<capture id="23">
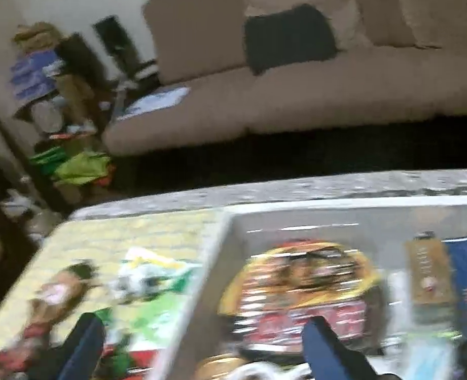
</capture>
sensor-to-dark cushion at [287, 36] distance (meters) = 1.170
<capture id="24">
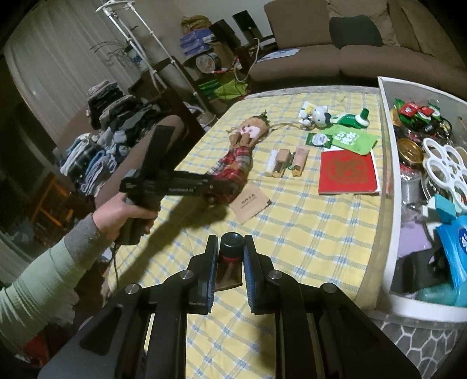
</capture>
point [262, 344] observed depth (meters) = 0.161
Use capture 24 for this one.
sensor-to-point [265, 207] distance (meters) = 0.294
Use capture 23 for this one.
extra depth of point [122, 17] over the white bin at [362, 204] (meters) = 1.256
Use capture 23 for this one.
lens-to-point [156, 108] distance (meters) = 1.204
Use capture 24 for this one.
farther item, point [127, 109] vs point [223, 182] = point [127, 109]
